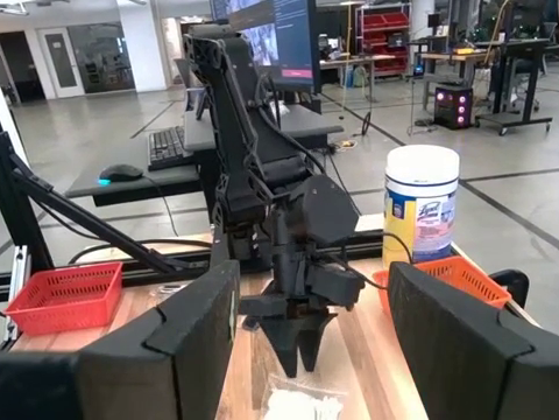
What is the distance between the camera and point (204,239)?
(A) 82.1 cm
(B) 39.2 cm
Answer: (A)
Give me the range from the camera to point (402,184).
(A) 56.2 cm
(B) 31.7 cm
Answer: (A)
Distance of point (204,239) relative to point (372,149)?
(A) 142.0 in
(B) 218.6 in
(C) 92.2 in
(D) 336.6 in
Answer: (A)
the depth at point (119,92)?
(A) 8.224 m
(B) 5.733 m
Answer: (B)
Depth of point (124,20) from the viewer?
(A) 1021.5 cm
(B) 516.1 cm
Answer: (B)
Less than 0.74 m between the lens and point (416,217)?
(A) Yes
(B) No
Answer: (A)
